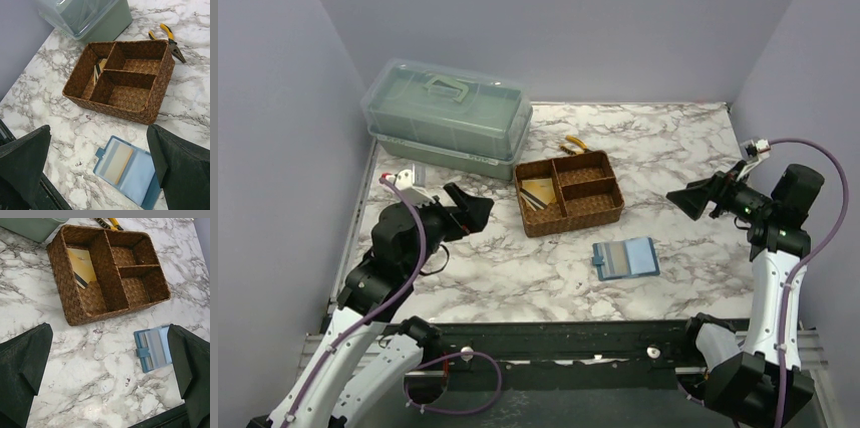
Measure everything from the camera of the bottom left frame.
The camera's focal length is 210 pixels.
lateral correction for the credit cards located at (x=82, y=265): Left.
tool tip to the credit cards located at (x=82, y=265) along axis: 30.0 centimetres.
